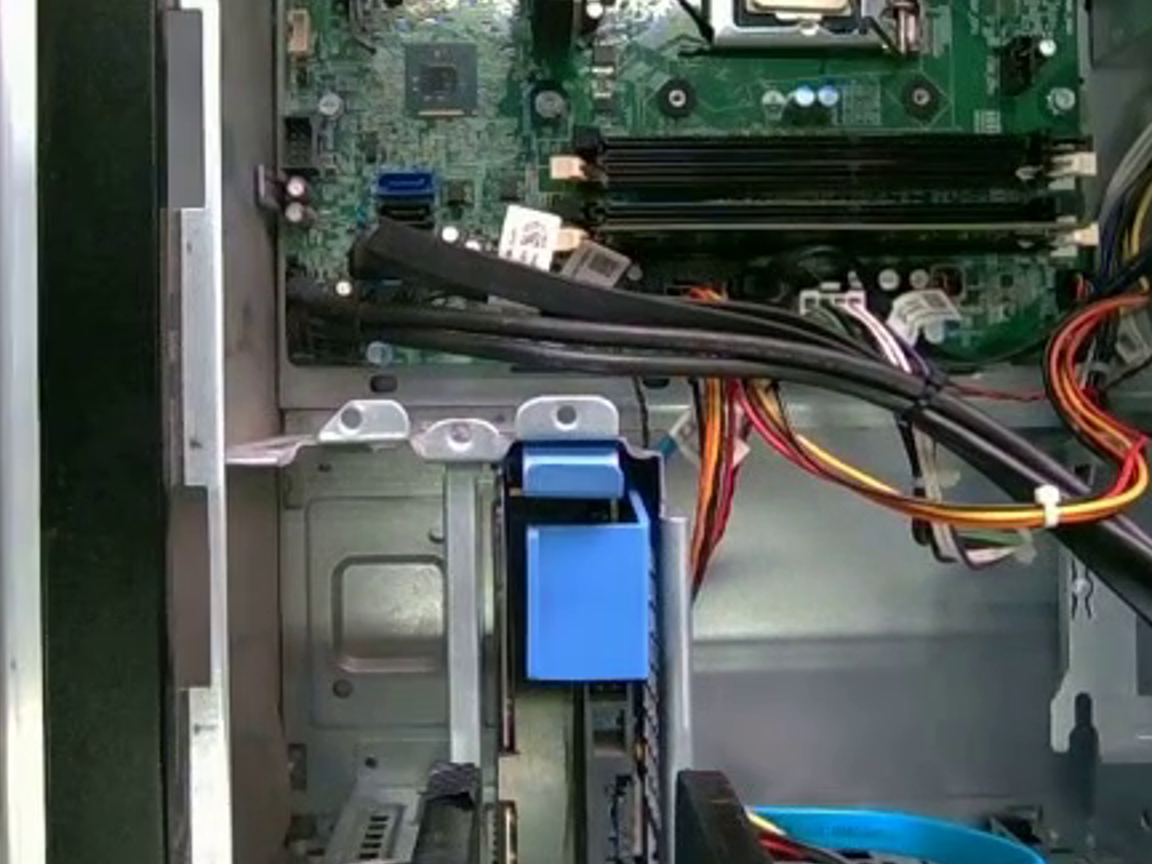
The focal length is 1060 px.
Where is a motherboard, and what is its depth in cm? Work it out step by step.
Pixel: (654, 12)
Edges: (281, 46), (1078, 46)
Apparent size = 1078 - 281 = 797 px
Actual size ≈ 24.3 cm
Depth = focal length · actual size / apparent size = 1060 · 24.3 / 797 = 32.3 cm
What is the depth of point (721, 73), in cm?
31.9
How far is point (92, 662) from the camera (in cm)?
15.9
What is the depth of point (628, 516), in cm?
18.6
